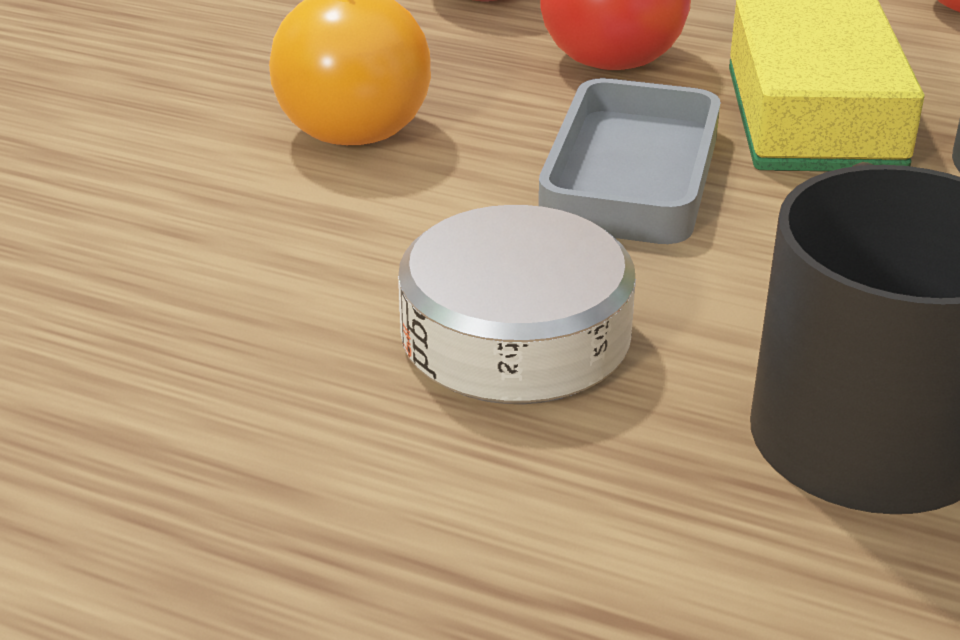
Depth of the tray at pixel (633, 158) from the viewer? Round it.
Depth: 0.63 m.
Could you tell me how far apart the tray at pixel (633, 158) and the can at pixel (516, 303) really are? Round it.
0.17 m
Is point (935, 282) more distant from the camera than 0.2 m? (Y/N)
Y
